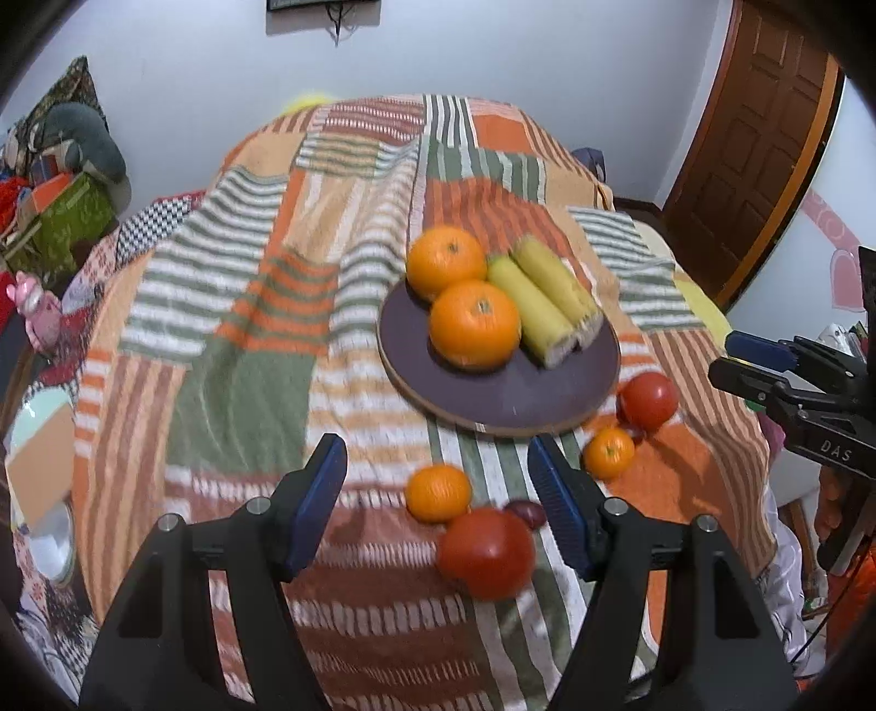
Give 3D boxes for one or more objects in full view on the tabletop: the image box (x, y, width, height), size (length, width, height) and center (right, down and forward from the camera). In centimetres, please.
1. red tomato: [618, 372, 60, 61], [4.1, 3.6, 3.7], [15.4, 3.7, 21.5] cm

